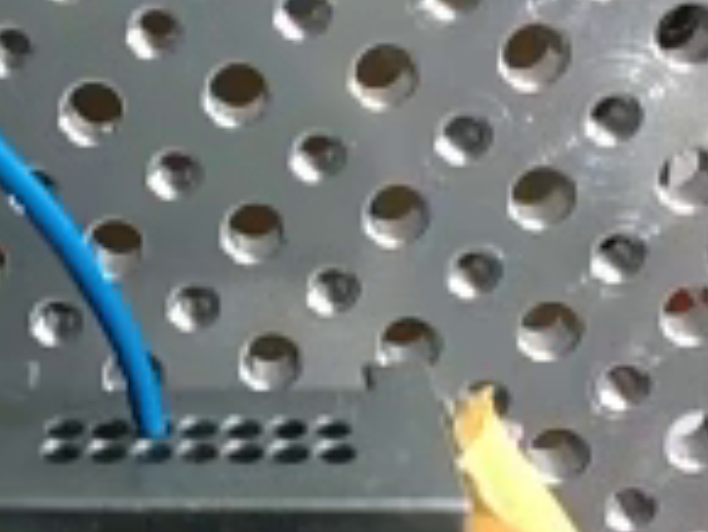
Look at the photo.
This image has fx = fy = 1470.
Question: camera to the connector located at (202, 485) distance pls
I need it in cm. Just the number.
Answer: 11.3

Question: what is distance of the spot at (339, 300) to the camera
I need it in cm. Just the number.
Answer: 21.5

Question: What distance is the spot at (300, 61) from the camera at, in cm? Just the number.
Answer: 19.9

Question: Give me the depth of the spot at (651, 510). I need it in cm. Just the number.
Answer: 22.9

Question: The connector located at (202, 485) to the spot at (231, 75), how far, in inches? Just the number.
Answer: 4.0

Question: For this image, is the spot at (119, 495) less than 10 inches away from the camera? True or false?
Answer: true

